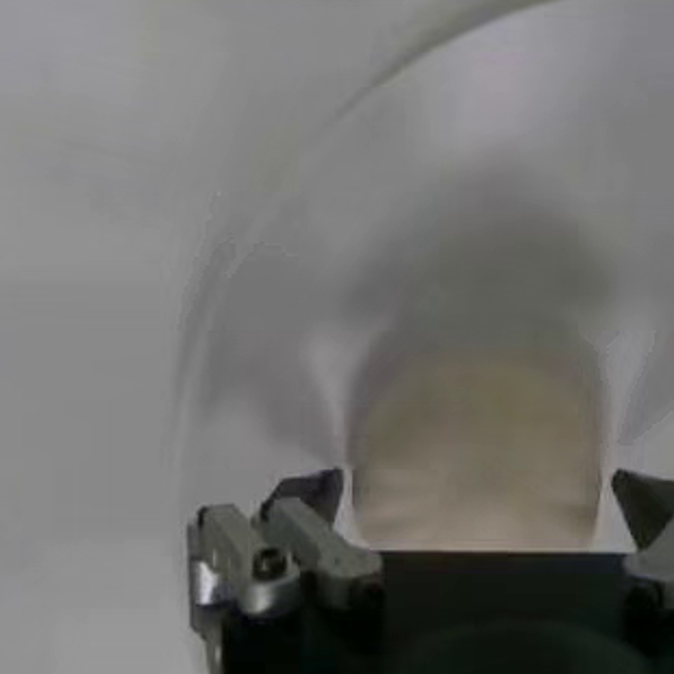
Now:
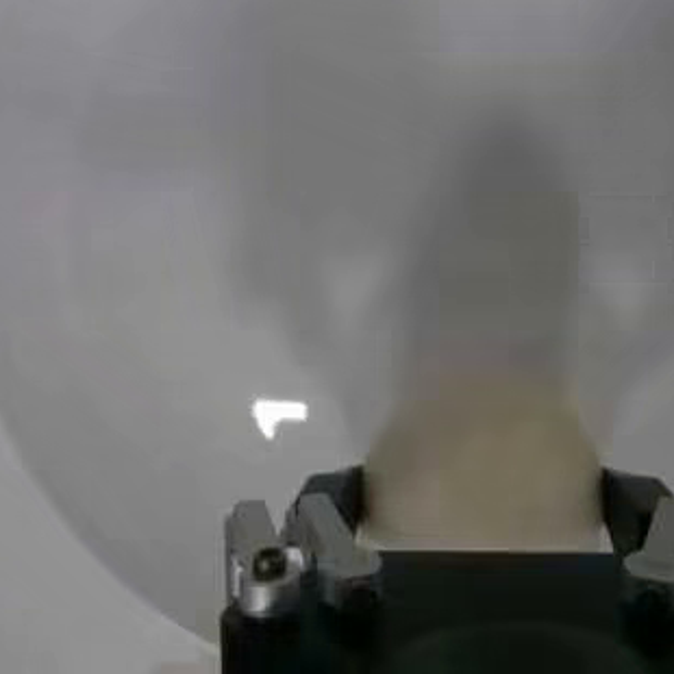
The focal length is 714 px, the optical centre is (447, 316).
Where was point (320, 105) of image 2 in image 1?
[526, 351]
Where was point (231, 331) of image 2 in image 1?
hidden
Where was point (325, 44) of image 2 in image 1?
[530, 290]
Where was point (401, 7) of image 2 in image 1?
[606, 251]
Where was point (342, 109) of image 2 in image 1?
[548, 354]
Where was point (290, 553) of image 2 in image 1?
on the gripper
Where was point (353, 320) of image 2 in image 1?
hidden
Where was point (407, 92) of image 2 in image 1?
[613, 334]
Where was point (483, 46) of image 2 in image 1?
out of view
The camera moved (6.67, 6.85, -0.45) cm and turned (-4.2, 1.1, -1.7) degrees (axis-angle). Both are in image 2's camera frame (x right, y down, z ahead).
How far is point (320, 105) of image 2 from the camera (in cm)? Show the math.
In image 1: (526, 351)
Lens distortion: small
With the camera's turn undone = (526, 351) rotated by (4.2, -1.1, 1.7) degrees = (512, 301)
Parallax in y = 301 - 105 = 196 px
Pixels from centre = 301 - 316 = -15 px
Depth = (focal length * move down - pixels from centre * move ahead) / parallax = (714 * 6.85 - (-15) * (-0.45)) / 196 = (4890.9 - 6.75) / 196 = 4884.15 / 196 = 24.9 cm
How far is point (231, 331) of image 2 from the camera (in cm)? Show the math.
In image 1: hidden, so can't triangulate
Depth: about 25.5 cm
